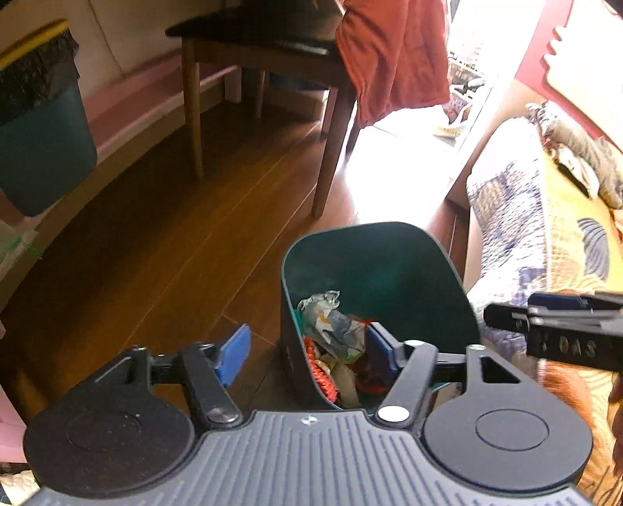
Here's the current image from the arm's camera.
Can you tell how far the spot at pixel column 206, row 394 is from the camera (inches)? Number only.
2.6
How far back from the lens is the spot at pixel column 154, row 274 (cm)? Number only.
71.7
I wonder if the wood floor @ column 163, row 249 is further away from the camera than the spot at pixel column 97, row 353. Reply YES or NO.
YES
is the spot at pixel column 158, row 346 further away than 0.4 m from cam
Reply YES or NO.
YES
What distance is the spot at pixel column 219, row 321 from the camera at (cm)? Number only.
68.4
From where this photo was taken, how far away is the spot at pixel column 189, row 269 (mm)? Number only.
743
